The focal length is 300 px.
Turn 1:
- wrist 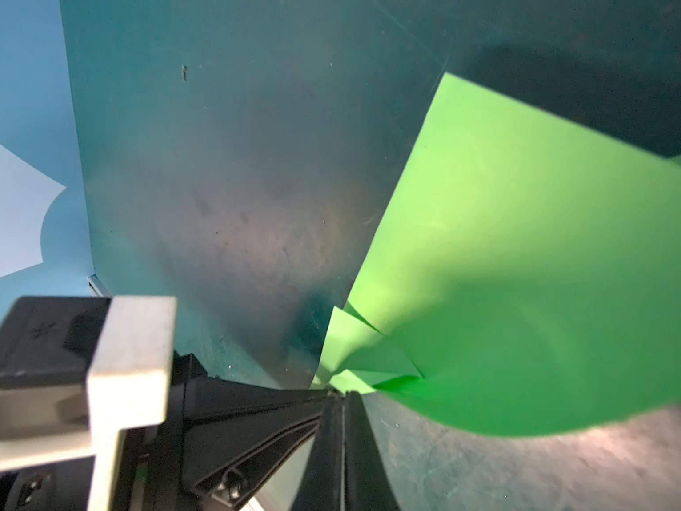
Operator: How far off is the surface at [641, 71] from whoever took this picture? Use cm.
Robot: 8.1 centimetres
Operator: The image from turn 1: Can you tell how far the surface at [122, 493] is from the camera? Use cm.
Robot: 11.7 centimetres
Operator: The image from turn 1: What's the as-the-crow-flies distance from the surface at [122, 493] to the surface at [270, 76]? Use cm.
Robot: 19.3 centimetres
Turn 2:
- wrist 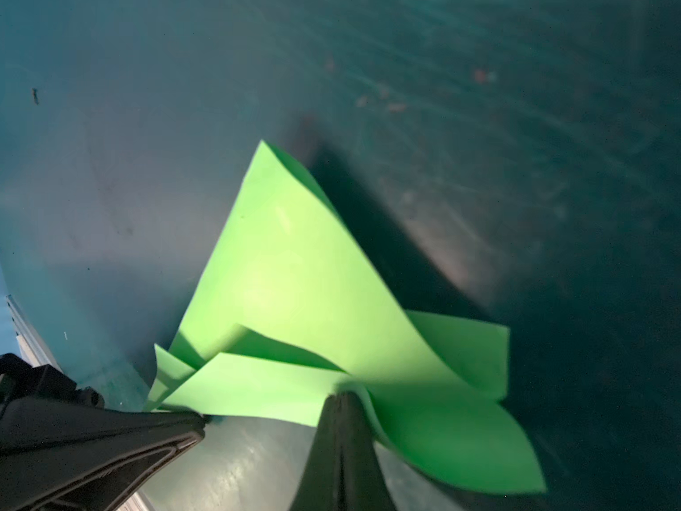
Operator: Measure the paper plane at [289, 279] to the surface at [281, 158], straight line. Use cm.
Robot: 3.3 centimetres
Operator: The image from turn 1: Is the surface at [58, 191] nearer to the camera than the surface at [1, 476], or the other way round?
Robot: the surface at [1, 476]
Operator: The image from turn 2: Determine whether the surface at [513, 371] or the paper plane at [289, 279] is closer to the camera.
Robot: the surface at [513, 371]
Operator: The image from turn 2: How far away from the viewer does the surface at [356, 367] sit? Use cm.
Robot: 8.9 centimetres
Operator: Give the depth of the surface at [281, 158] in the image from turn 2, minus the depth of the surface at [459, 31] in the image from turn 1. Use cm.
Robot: -2.5 centimetres
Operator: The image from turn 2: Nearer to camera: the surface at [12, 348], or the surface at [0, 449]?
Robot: the surface at [0, 449]
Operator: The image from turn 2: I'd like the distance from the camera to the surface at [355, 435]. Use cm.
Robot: 7.6 centimetres
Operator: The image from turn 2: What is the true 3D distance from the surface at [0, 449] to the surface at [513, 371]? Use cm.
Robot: 18.0 centimetres
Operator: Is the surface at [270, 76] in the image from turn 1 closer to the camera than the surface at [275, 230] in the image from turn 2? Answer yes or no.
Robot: no
